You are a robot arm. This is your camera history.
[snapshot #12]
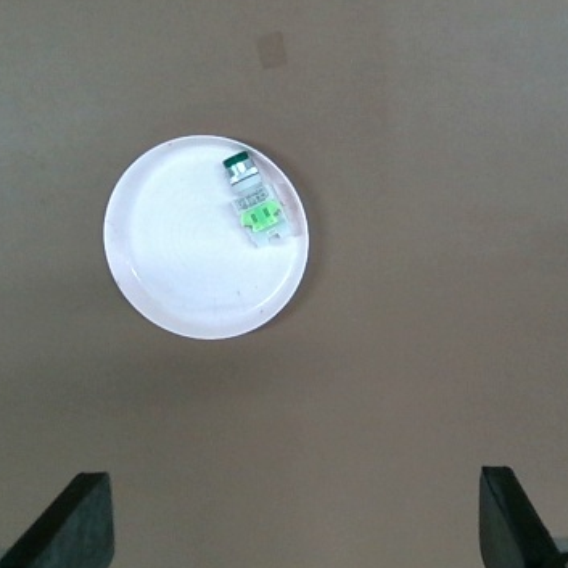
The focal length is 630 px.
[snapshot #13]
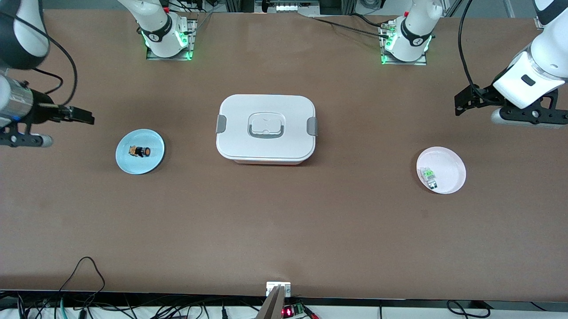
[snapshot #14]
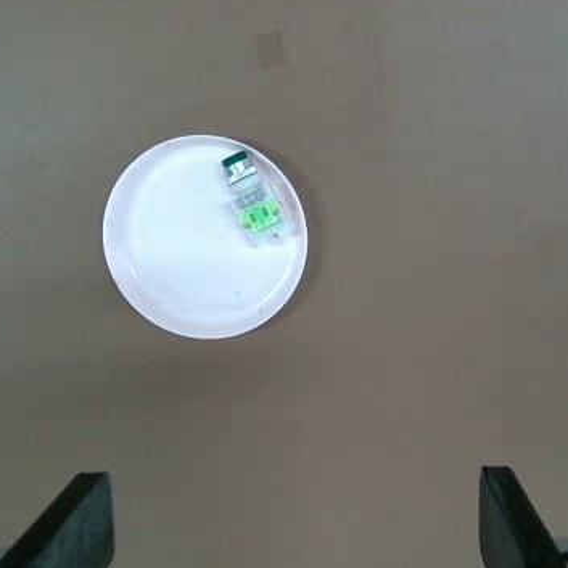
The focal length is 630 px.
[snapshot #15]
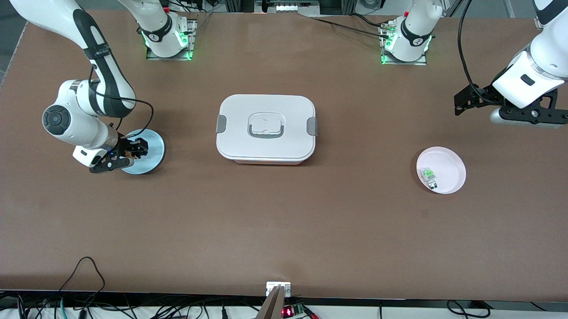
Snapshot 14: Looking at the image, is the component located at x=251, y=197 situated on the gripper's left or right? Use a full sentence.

Horizontally, the component located at x=251, y=197 is offset from the gripper to the left.

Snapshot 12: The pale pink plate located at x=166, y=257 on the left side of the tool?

yes

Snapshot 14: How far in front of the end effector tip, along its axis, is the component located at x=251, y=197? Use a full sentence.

The axial distance from the jaws to the component located at x=251, y=197 is 15.2 in.

